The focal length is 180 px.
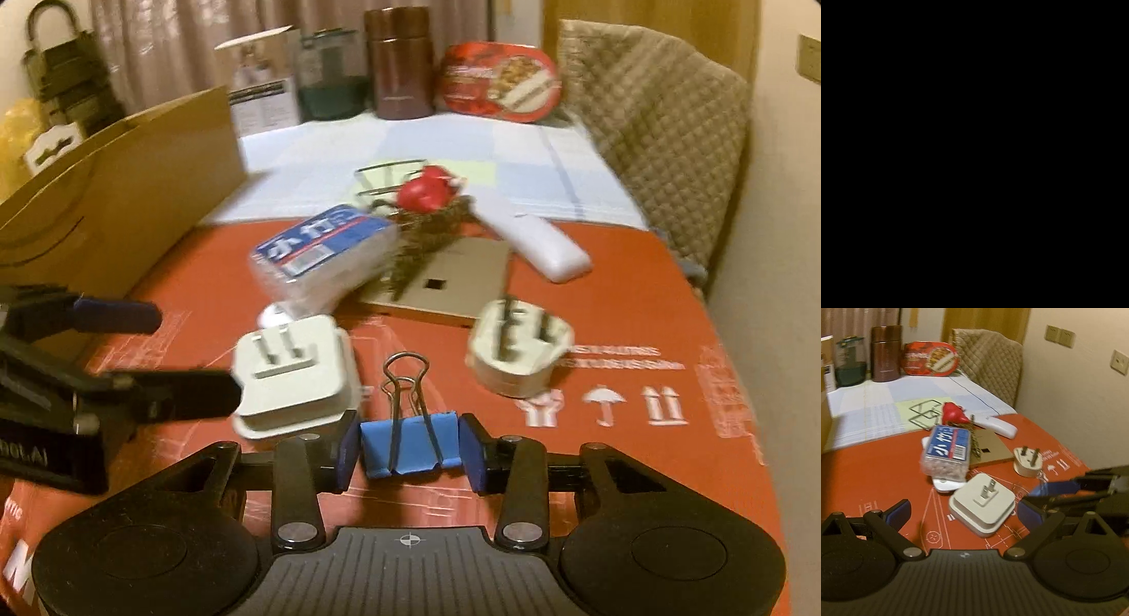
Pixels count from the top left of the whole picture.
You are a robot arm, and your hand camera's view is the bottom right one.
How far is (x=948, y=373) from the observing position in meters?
0.566

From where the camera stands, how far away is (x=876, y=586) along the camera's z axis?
3.8 cm

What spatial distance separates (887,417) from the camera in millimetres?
328

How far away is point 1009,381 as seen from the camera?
0.854 meters

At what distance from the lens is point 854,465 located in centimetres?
22.2

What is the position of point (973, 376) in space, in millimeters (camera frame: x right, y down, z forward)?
(-5, -374, 711)

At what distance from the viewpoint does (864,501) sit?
18.4 centimetres

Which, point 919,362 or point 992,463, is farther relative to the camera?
point 919,362

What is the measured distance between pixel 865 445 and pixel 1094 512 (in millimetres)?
316

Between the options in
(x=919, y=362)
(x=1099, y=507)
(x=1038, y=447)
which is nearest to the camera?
(x=1099, y=507)

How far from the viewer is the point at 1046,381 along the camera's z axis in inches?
32.08

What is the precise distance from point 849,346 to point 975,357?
0.510 metres

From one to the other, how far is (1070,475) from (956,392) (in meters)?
0.373

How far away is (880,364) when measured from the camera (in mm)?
438

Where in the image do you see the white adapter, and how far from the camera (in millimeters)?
(984, 503), 183 millimeters

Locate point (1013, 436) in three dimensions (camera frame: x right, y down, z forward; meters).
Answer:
(0.077, -0.051, 0.342)

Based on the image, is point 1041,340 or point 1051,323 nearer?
point 1051,323

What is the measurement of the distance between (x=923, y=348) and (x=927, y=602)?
2.167ft
